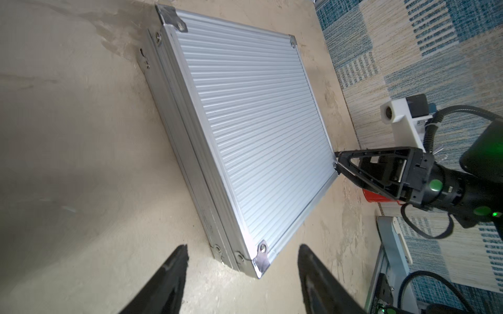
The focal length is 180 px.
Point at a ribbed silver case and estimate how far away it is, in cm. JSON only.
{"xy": [224, 71], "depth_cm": 15.8}
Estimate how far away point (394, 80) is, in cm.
50.1
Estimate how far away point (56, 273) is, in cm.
11.1
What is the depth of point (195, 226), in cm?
17.2
